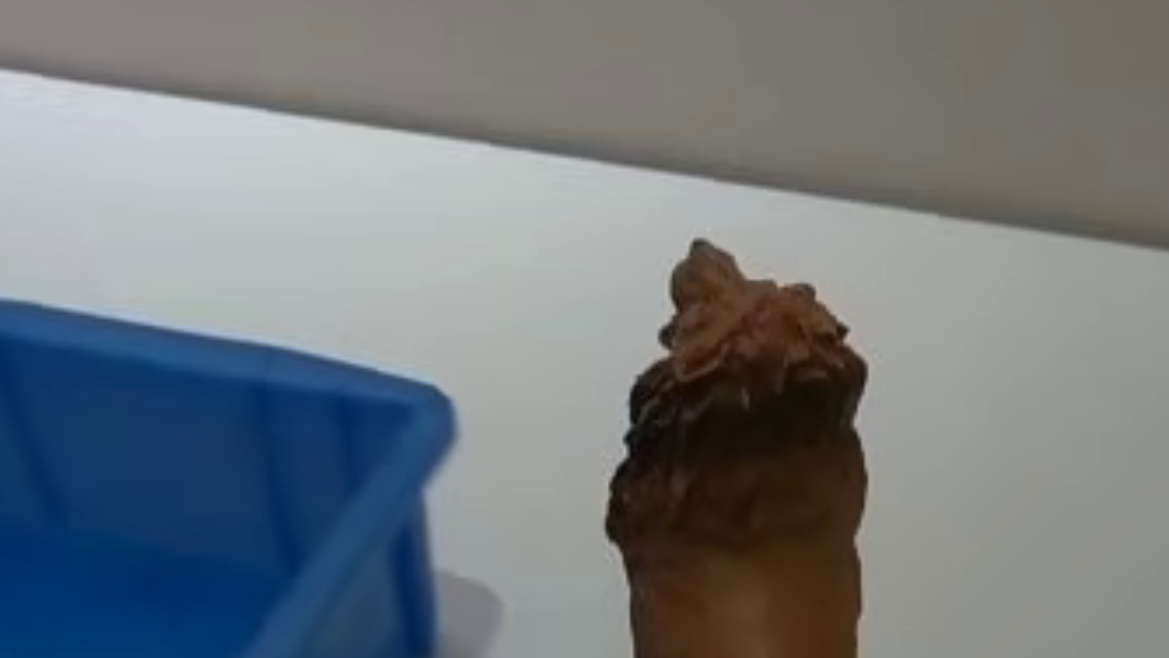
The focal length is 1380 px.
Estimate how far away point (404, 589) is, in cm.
33.7
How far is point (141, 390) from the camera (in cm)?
34.6
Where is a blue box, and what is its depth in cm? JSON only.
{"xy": [50, 376], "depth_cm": 35.0}
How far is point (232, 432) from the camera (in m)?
0.347
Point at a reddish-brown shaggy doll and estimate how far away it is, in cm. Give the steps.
Location: (747, 558)
Edges: (631, 633), (855, 640)
Span in the image = √((855 − 631)² + (640 − 633)²) = 224 px
True span ≈ 2.8 cm
Depth = focal length × true span ÷ span in the image = 1380 × 2.8 ÷ 224 = 17.2 cm
